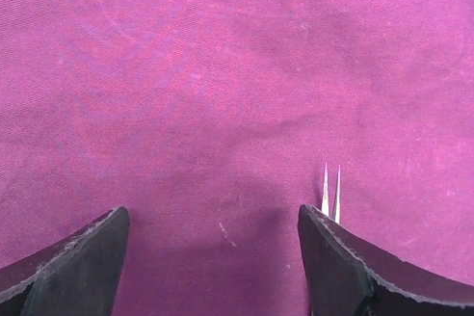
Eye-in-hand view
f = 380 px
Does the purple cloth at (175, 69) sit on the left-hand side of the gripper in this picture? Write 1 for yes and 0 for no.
1

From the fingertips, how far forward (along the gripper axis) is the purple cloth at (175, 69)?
That'd be 2 inches.

